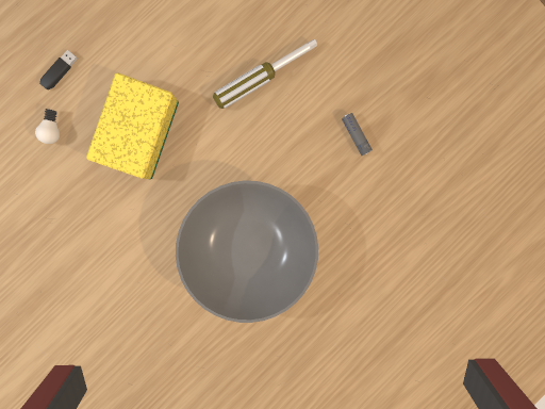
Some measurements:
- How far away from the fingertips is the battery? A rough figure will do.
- 34cm
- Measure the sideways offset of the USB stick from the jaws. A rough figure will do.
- Left 24cm
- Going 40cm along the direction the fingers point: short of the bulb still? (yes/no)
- No
